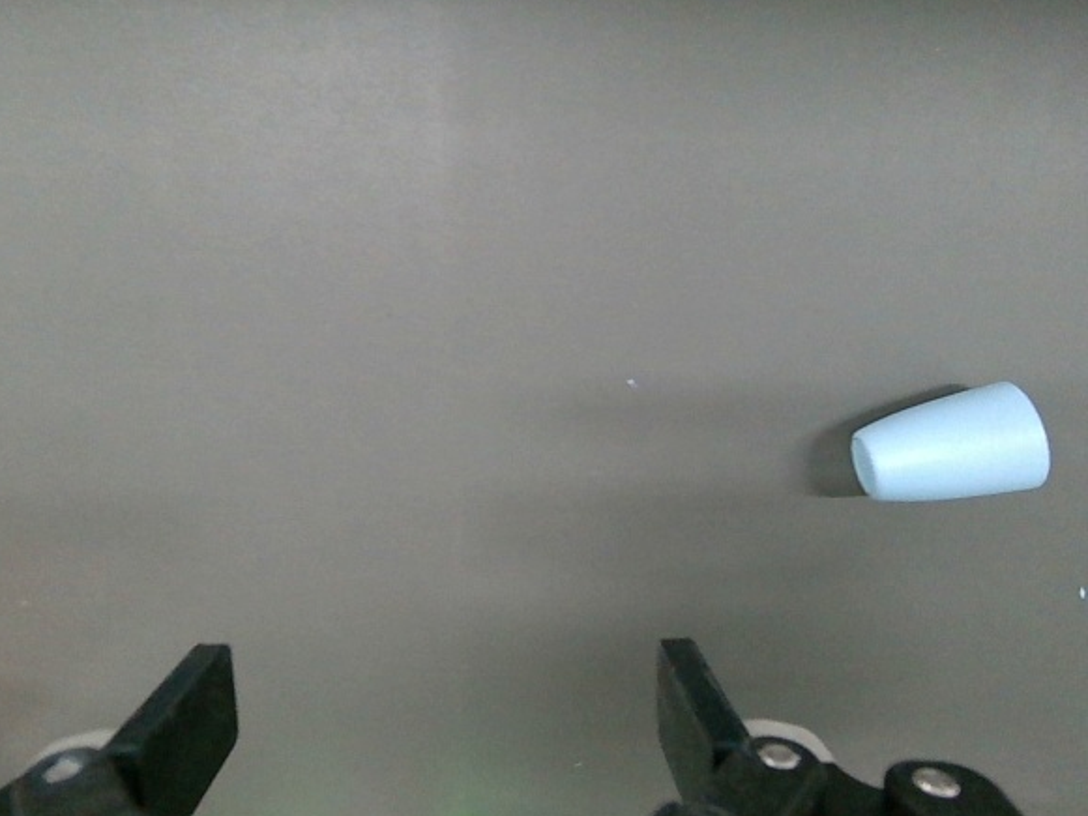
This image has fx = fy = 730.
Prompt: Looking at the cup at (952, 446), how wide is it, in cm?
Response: 7.2 cm

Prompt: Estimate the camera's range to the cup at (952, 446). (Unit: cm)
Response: 50.3 cm

